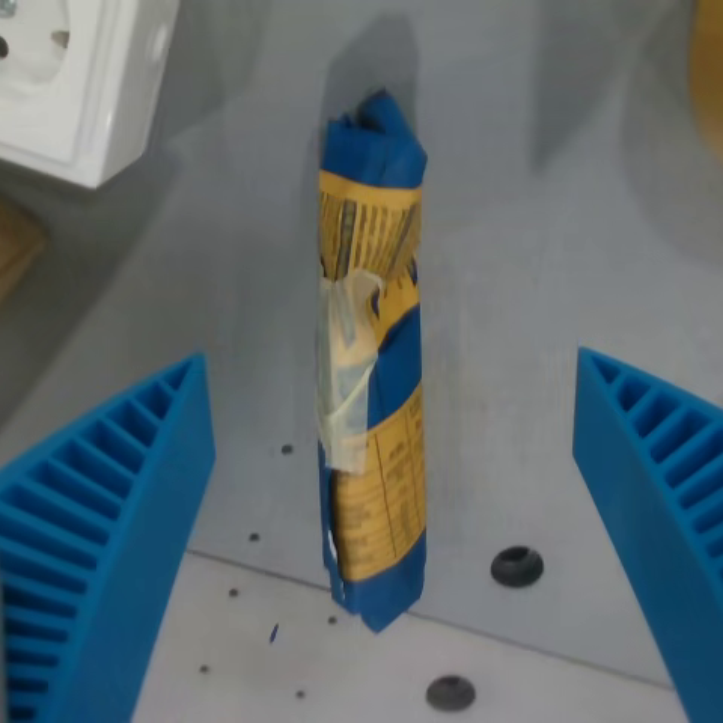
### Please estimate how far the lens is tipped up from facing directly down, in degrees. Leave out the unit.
25

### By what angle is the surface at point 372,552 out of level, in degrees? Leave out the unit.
21

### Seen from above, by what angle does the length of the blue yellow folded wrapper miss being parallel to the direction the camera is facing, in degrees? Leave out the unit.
3

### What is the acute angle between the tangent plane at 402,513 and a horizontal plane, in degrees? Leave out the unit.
53

